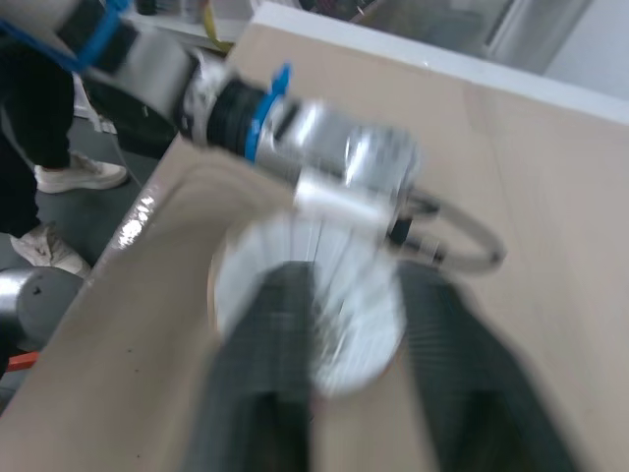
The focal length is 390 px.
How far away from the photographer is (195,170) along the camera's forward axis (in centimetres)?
36.4

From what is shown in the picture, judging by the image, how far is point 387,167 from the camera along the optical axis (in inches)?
9.55

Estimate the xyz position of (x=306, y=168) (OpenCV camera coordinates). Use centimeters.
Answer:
(-0.5, -4.5, 25.0)

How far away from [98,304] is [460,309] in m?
0.26

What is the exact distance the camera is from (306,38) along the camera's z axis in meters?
0.59

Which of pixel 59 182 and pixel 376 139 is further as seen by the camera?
pixel 59 182

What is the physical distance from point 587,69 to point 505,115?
48.8 cm

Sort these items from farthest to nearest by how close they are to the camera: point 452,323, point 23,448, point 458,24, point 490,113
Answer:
point 458,24
point 490,113
point 23,448
point 452,323

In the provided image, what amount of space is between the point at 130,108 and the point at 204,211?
0.350 feet

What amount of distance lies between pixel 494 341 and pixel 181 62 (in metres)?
0.26

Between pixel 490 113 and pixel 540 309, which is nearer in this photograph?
pixel 540 309

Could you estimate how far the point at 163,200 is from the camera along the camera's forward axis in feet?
1.10

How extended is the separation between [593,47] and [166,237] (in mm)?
1013

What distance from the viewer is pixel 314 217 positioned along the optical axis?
24.1cm

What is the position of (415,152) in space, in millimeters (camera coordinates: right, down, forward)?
(66, -56, 251)

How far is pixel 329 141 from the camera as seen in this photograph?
247mm

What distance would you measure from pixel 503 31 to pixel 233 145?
99.7 cm

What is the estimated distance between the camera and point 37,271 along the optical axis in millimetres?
401

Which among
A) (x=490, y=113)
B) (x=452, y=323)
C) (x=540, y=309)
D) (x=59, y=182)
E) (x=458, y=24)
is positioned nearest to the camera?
(x=452, y=323)

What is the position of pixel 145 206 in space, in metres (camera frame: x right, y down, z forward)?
(-0.143, -0.028, 0.327)

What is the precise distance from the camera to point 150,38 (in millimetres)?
247

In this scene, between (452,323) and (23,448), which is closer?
(452,323)

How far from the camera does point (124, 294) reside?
274 mm
